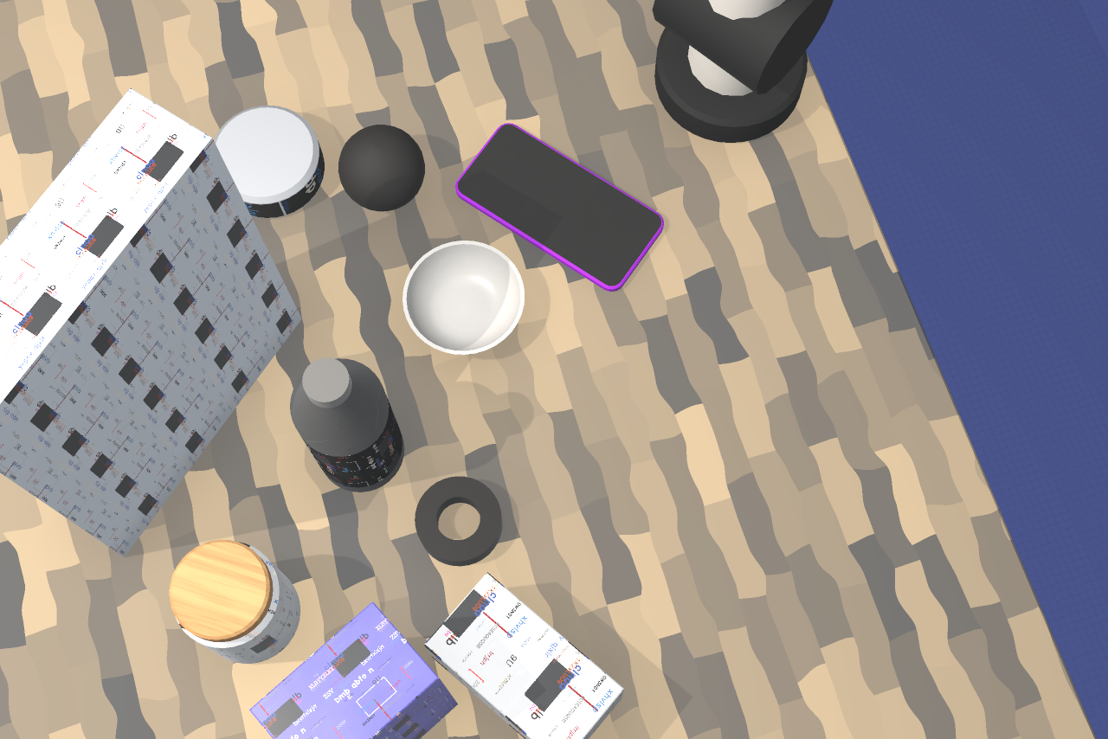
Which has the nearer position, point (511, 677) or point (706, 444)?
point (511, 677)

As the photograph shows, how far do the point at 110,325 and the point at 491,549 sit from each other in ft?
1.103

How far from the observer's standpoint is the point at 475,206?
3.836 feet

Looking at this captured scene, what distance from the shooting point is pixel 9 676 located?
1064 millimetres

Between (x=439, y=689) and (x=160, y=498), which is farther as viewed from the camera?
(x=160, y=498)

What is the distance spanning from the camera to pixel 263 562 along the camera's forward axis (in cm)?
98.3

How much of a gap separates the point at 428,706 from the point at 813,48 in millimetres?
1324

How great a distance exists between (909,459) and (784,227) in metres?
0.206

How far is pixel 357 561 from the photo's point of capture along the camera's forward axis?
3.568 feet

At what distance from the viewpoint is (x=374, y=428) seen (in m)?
0.993

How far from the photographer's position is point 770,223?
1.168m

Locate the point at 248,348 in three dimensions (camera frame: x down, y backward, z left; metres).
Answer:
(-0.015, -1.083, 0.222)

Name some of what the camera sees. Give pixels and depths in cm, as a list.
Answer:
- box (357, 688): 90.0 cm
- bottle (347, 424): 97.7 cm

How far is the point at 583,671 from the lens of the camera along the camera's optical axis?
3.253 feet

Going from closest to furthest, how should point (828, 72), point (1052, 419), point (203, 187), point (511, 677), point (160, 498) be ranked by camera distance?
point (203, 187)
point (511, 677)
point (160, 498)
point (1052, 419)
point (828, 72)

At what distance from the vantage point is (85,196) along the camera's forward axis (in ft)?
2.782

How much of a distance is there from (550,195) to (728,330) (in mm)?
175

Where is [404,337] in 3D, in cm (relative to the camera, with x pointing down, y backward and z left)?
(-2.5, -114.2, 11.5)
